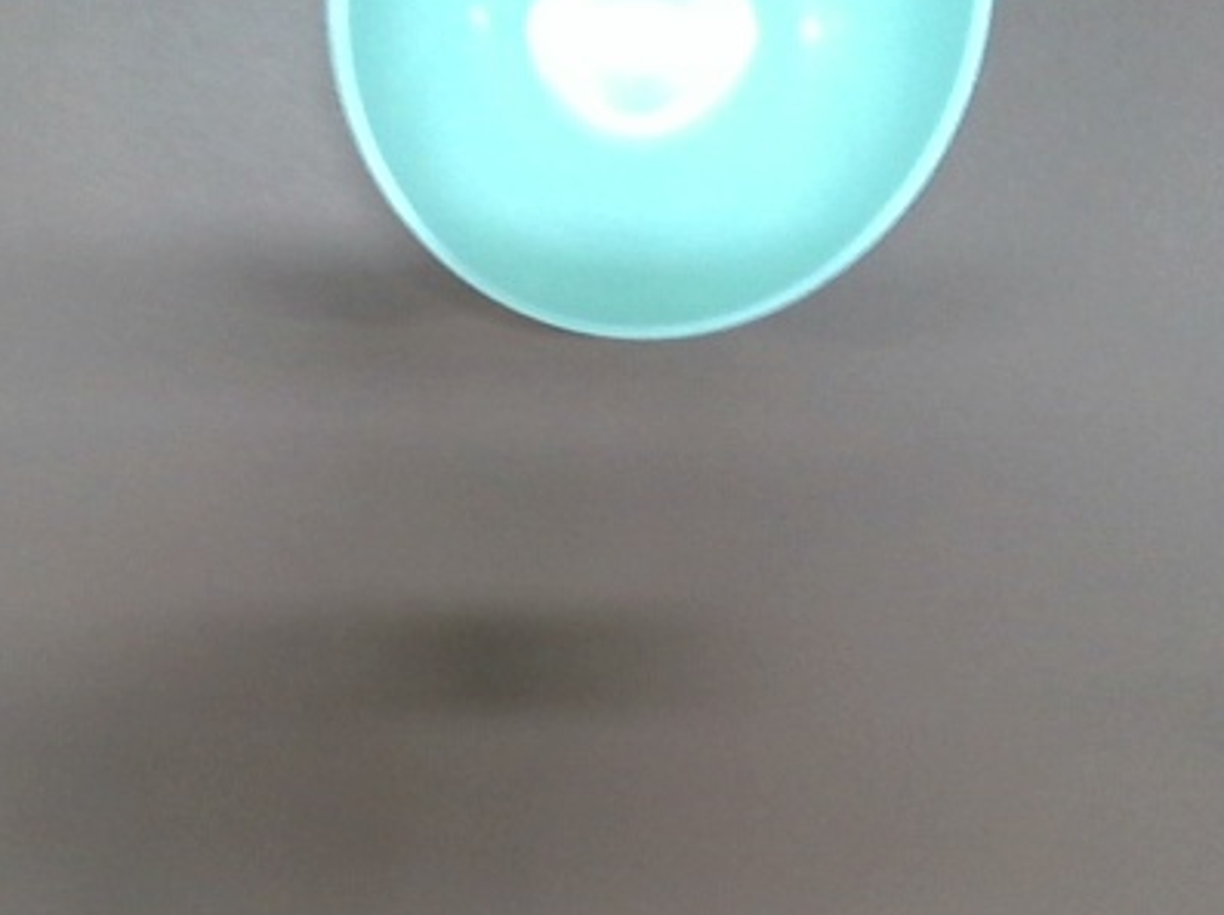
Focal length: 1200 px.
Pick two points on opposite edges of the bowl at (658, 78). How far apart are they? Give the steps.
Physical size ≈ 13.1 cm
Edges: (340, 98), (966, 98)
Size in pixels = 966 - 340 = 626 px
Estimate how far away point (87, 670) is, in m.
0.36
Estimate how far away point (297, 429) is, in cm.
33.4
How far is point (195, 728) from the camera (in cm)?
36.9
